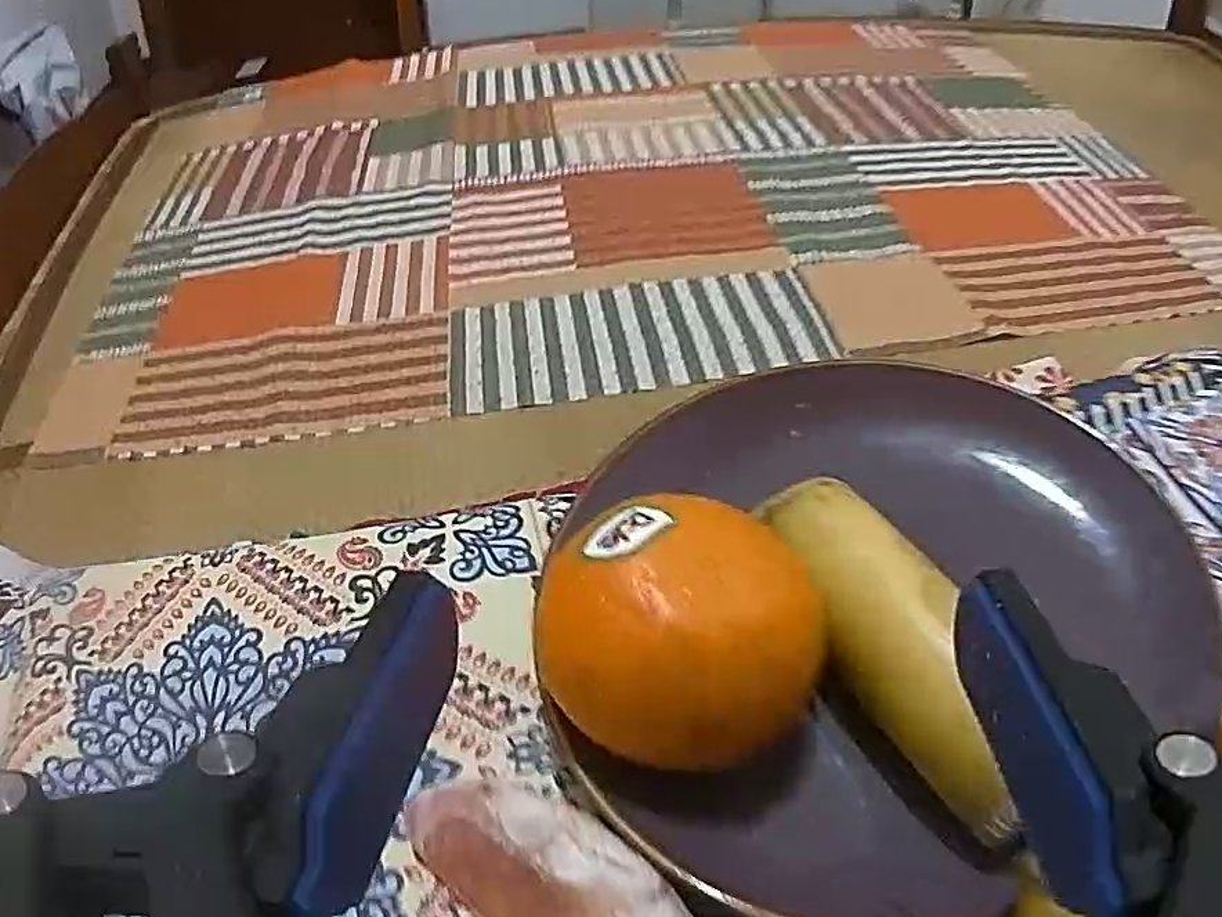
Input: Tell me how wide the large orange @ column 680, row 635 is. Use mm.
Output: 65
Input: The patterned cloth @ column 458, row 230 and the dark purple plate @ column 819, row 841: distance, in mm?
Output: 685
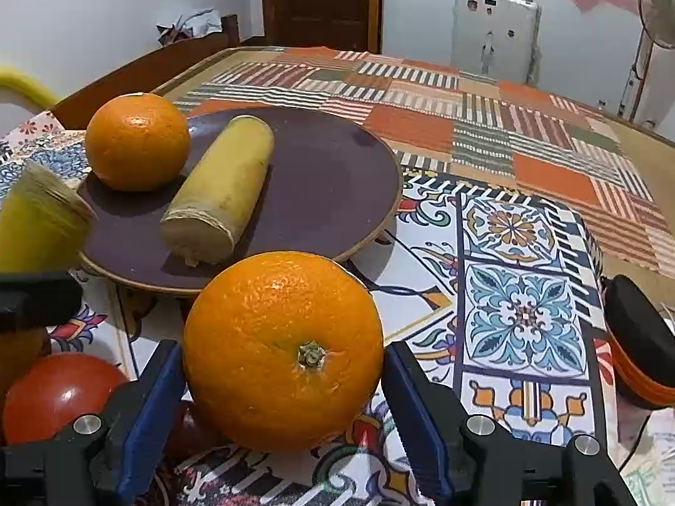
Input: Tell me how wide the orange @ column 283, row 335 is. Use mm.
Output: 57
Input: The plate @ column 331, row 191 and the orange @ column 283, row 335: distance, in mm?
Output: 139
